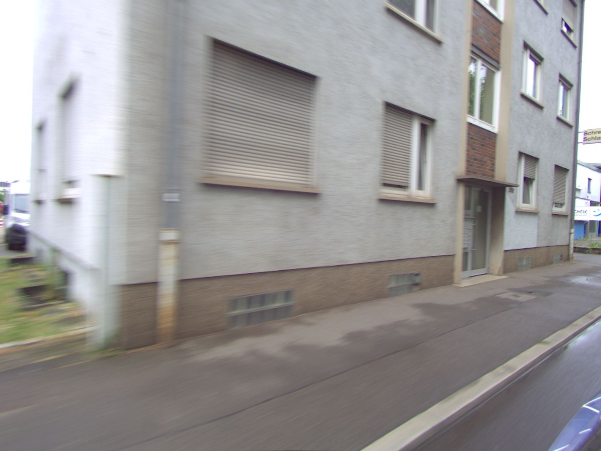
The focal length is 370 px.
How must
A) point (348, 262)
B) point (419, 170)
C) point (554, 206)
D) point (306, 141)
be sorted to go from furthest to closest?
point (554, 206) → point (419, 170) → point (348, 262) → point (306, 141)

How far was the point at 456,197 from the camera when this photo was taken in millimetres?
8007

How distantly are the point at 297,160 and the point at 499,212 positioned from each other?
270 inches

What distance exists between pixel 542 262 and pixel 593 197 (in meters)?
20.2

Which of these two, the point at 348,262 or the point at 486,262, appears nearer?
the point at 348,262

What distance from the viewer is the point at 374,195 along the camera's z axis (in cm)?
619

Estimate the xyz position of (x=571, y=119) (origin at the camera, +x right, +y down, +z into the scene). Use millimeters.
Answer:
(9693, -3656, 13453)

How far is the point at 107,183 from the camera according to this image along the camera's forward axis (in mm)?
3630

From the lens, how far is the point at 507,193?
9.52 m

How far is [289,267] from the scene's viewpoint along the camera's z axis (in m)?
5.08

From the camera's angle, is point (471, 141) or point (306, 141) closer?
point (306, 141)

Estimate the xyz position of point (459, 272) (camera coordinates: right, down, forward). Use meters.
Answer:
(3.45, 0.98, 8.14)

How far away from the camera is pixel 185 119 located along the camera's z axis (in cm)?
403

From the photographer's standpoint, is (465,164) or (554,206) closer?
(465,164)

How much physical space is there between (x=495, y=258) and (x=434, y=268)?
3.23m

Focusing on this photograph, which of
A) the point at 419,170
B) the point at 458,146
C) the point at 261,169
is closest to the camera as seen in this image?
the point at 261,169

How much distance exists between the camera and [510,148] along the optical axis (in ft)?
31.9

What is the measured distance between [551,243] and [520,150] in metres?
3.97

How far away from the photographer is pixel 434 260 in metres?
7.55

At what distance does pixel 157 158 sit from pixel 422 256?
17.3 feet

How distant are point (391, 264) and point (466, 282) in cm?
268

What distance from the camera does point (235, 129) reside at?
454 cm

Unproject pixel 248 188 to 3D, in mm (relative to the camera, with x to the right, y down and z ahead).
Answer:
(-642, -432, 4564)
